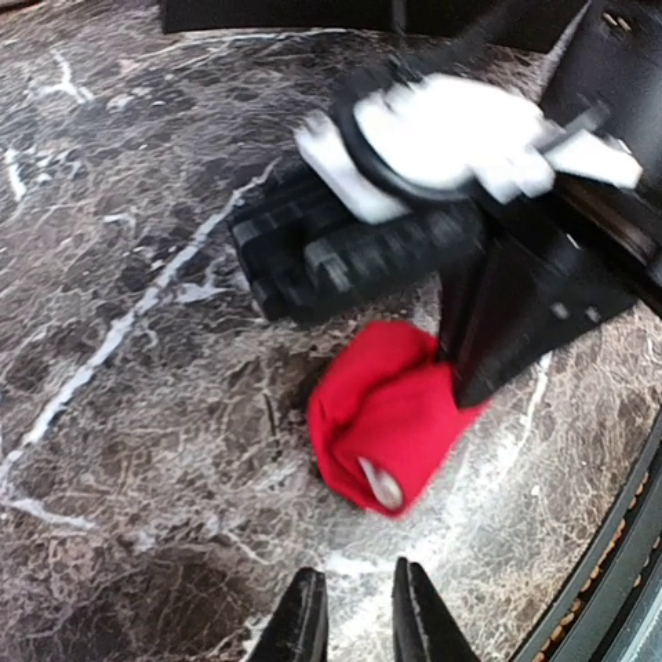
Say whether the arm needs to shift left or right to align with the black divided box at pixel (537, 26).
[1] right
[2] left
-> [1] right
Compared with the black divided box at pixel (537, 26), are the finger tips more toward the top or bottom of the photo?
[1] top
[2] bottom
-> [2] bottom
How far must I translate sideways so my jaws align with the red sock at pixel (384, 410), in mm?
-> 10 mm to the right
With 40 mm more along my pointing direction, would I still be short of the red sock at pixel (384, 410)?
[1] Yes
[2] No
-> [1] Yes
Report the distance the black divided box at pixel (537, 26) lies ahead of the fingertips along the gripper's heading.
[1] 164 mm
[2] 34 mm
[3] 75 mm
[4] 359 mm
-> [4] 359 mm
